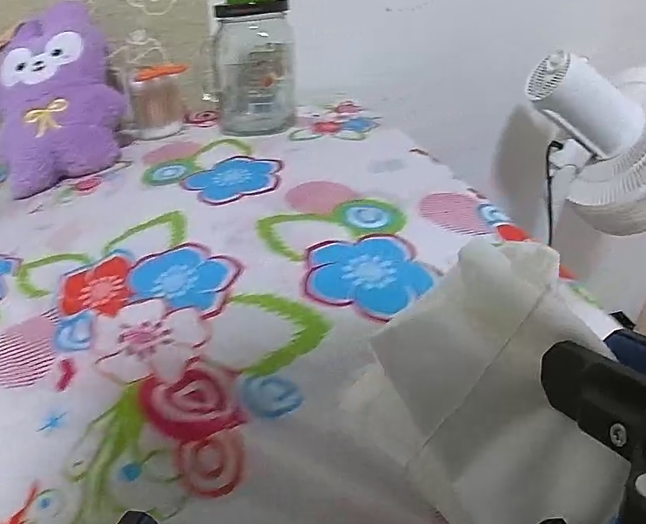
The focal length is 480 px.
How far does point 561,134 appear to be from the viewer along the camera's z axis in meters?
0.620

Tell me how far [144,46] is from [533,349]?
0.566 m

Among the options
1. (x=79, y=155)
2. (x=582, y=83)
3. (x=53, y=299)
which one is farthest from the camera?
(x=582, y=83)

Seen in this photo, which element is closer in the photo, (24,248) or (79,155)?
(24,248)

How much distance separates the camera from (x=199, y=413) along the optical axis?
197 mm

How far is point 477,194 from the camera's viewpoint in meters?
0.369

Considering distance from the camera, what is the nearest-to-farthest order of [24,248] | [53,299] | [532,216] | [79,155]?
[53,299] → [24,248] → [79,155] → [532,216]

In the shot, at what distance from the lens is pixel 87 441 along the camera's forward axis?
0.605ft

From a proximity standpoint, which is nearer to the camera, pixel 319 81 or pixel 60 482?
pixel 60 482

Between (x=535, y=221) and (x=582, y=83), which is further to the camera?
(x=535, y=221)

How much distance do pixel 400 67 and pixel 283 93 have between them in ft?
0.816

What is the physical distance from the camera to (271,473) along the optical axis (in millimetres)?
172

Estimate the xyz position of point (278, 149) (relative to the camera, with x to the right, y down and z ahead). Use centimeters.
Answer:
(-4.1, -10.7, 44.4)

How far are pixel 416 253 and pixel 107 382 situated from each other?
0.192m

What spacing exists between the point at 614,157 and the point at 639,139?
49mm

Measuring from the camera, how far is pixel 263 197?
1.181 feet

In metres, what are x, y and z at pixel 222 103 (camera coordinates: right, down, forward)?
(-0.102, -0.168, 0.472)

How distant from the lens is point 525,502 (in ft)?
0.353

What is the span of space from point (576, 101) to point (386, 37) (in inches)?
10.31

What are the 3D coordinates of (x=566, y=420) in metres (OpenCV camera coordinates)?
(0.066, 0.040, 0.112)

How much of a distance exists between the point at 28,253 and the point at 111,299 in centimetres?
12.2

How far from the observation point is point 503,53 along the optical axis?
0.666 meters

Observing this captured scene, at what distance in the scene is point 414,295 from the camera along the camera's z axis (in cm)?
26.0
